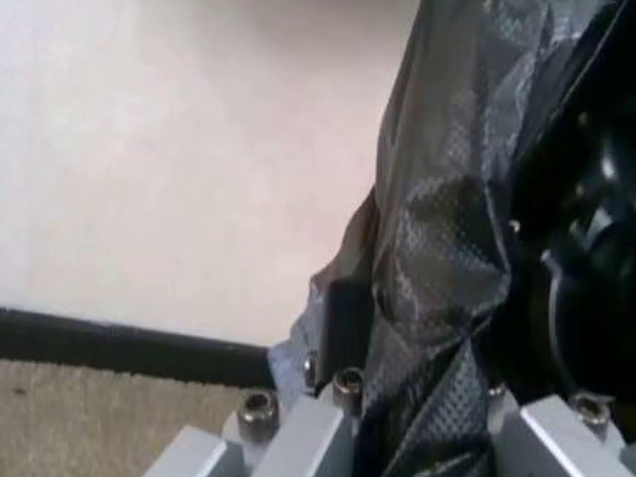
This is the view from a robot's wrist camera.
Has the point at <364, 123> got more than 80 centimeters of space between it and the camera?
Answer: No
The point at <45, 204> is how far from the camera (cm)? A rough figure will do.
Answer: 44 centimeters
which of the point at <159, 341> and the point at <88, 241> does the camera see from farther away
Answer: The point at <159, 341>
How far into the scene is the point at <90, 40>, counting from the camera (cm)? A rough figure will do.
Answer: 38 centimeters
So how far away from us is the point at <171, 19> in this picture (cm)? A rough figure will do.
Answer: 39 centimeters
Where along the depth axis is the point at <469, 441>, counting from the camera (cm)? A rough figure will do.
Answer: 9 centimeters
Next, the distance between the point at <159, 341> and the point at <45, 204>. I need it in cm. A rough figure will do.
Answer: 17 centimeters
